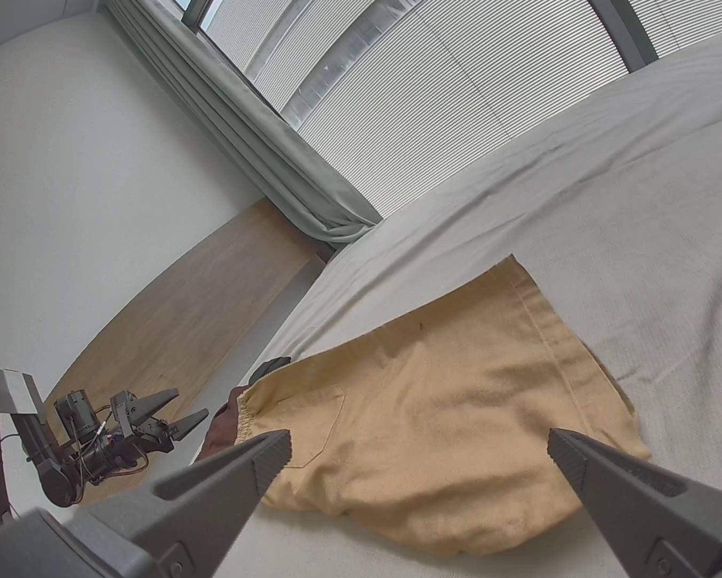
Using depth, how far is pixel (209, 443) from pixel (441, 507) in millimetres? Answer: 554mm
Using depth, how far is pixel (536, 272) from pixel (227, 356) in millimetres? Answer: 1044mm
Using depth, how far is pixel (406, 149) from pixel (373, 497) in millimetres? Answer: 1230mm
What's the distance to pixel (362, 95) from the camera position in millimetres? Answer: 1048mm
Please tell me the depth of pixel (227, 356) as seen from the camera. I need it in millimetres. Answer: 993mm
What is the depth separation between pixel (441, 507) and pixel (406, 149), the farther of the two in millimetres? Answer: 987mm
Looking at this photo, what's the depth of pixel (209, 443) in millimetres? Answer: 506mm
Please report the distance between the lens and pixel (373, 497). I need it in millimetres. Answer: 164mm
